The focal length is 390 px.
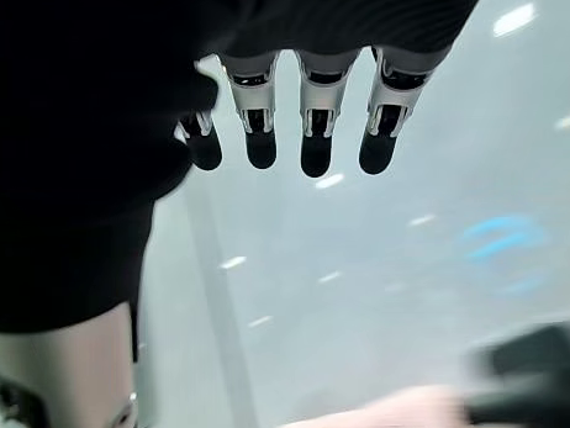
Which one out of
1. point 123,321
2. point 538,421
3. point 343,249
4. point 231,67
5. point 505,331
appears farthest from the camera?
point 343,249

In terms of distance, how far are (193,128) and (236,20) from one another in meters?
0.082

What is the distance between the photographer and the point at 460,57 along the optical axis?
0.378 m

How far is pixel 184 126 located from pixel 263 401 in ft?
1.367

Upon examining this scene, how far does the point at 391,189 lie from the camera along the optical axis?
15.81 inches

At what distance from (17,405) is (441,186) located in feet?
1.167

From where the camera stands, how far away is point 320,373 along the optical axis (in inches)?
16.18

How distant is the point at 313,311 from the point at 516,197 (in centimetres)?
23.7

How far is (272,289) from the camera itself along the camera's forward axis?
504 millimetres

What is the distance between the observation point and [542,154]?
0.303 meters

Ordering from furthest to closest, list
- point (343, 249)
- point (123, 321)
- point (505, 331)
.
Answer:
point (343, 249) > point (505, 331) > point (123, 321)

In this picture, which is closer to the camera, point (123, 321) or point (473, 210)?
point (123, 321)

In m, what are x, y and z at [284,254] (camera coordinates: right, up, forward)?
(-0.001, -0.053, 0.500)

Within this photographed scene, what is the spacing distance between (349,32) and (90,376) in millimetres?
86

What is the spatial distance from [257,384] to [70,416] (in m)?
0.454

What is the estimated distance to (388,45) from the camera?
9.6 centimetres

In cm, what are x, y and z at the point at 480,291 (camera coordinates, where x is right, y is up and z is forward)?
(15.6, -6.2, 30.6)

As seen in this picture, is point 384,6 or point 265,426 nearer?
point 384,6

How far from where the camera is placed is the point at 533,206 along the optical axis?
29.6 centimetres

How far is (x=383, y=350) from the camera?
35.8 centimetres

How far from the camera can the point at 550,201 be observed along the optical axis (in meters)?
0.288

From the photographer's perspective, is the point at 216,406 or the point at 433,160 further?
the point at 216,406

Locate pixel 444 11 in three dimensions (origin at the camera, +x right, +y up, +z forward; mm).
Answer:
(33, 42, 86)
